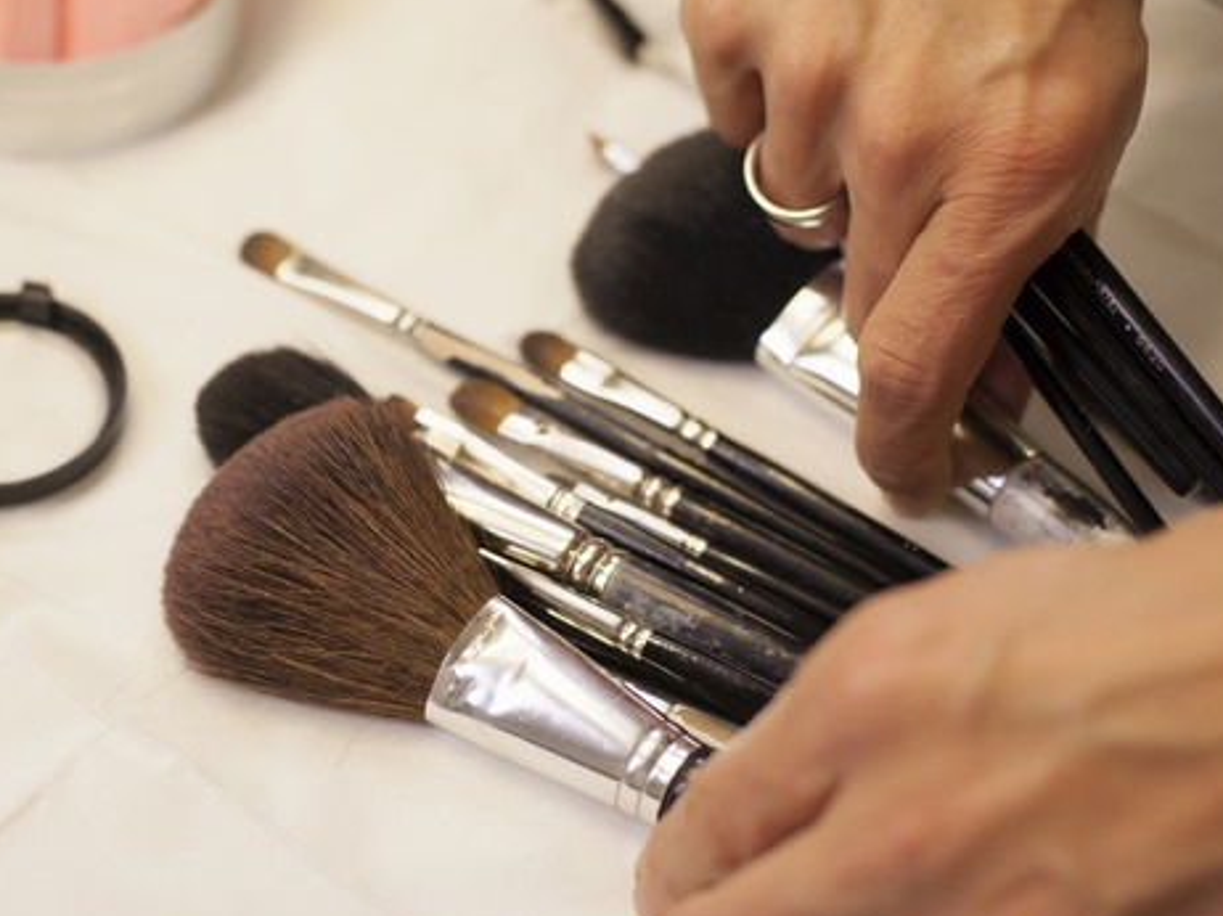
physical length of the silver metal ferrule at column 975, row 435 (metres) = 0.072
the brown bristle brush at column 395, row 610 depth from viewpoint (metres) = 0.431
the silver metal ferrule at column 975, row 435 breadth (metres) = 0.016
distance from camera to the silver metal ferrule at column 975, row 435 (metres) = 0.462
